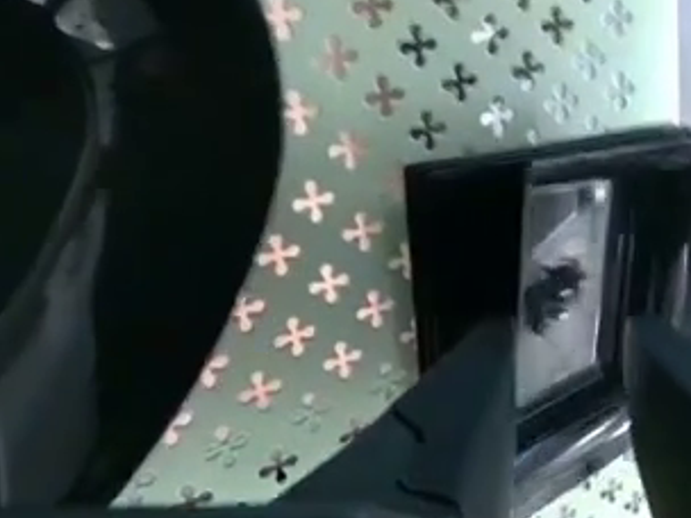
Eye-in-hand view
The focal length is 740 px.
Find the depth of the small square black plate at pixel (562, 271). Approx. 5.2 in
How far from the small square black plate at pixel (562, 271) is the spot at (608, 207)? Approx. 0.6 in
distance camera the spot at (608, 207) Approx. 5.2 in
I want to know how far the spot at (405, 76) is from the camera. Approx. 5.3 in
Camera distance of the spot at (132, 69)? Approx. 4.5 in
Need depth of the spot at (658, 71) from the camera. Approx. 6.1 in
camera to the spot at (444, 39) distance pls Approx. 5.3 in
I want to know how far the spot at (337, 80) is from the camera. Approx. 5.1 in
